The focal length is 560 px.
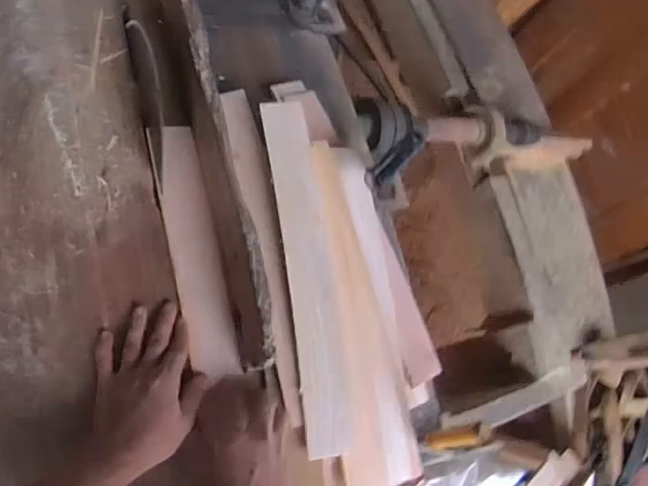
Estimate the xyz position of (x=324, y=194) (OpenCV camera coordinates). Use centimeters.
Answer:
(0.1, -5.3, 62.5)

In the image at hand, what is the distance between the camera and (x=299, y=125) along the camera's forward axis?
2.092 ft

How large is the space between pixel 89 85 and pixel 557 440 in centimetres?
104.2

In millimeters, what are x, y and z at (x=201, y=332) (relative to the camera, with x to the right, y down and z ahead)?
(-127, 93, 570)

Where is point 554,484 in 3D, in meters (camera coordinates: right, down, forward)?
(0.460, 0.426, 0.918)

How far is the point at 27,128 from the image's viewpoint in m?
0.556

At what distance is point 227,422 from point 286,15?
584 millimetres

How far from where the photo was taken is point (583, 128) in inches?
77.42

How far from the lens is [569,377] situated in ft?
3.173

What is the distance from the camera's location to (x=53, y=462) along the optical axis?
463 millimetres

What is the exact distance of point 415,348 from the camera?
2.185 ft

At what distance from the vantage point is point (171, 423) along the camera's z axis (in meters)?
0.477

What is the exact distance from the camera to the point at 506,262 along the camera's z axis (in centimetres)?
96.1

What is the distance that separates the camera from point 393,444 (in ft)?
1.931
